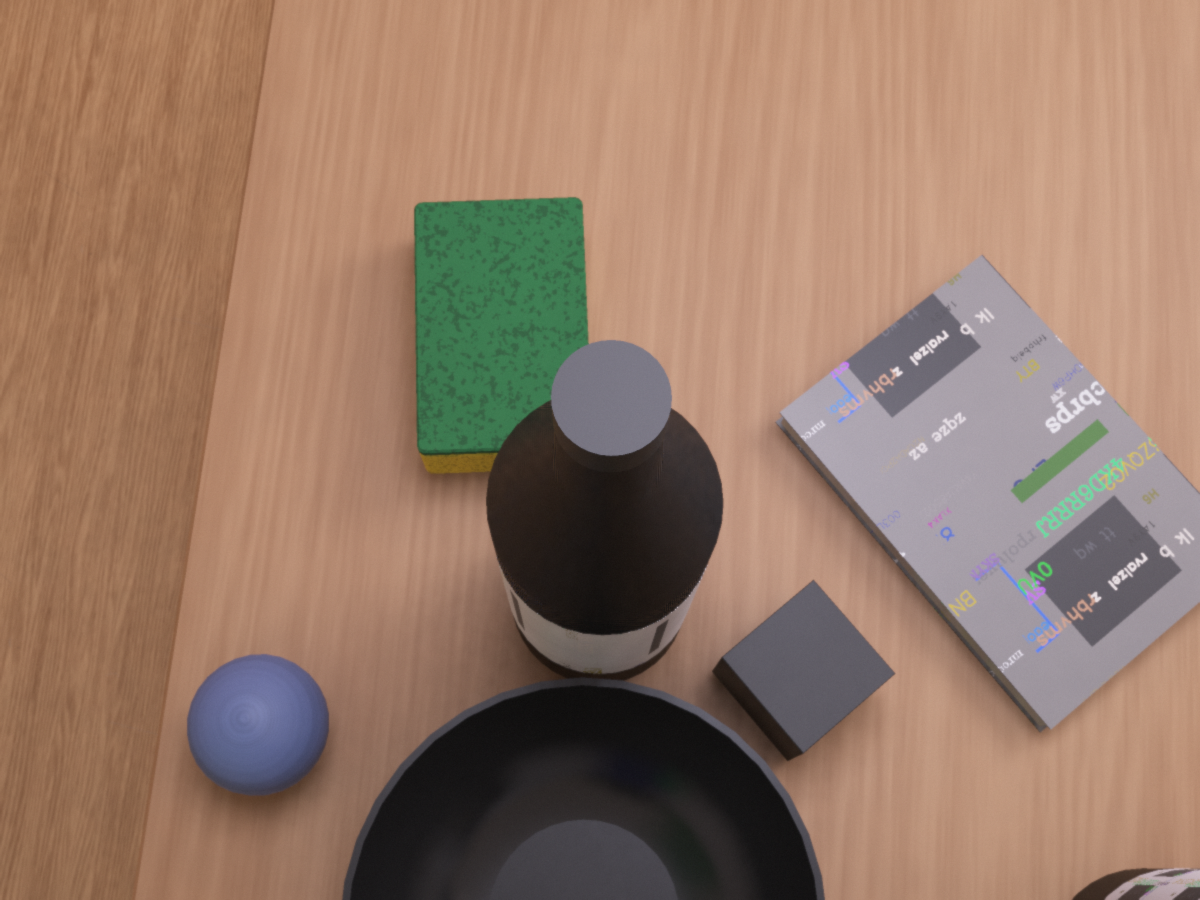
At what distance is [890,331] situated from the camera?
69.2cm

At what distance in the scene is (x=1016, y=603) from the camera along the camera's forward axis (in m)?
0.661

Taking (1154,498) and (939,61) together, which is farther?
(939,61)

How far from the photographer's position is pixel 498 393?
659mm

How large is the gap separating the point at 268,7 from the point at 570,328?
88.1 cm

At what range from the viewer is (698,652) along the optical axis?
0.671 m

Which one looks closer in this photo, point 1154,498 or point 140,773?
point 1154,498

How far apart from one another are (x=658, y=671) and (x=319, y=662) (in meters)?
0.146

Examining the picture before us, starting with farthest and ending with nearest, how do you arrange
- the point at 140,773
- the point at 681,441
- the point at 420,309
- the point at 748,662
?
1. the point at 140,773
2. the point at 420,309
3. the point at 748,662
4. the point at 681,441

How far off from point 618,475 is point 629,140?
361mm

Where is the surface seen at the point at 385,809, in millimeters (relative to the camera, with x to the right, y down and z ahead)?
(-84, 141, 608)

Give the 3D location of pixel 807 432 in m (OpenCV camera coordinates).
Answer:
(0.091, -0.008, 0.680)

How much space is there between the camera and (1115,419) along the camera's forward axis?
26.88 inches

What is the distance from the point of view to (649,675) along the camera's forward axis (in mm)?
668

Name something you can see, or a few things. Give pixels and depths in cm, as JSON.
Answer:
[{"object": "block", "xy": [802, 671], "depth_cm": 62.0}, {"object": "ball", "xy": [257, 725], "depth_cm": 60.5}]

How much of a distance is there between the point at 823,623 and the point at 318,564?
22.0 centimetres

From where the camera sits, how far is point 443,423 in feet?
2.150

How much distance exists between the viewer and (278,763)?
0.610 meters
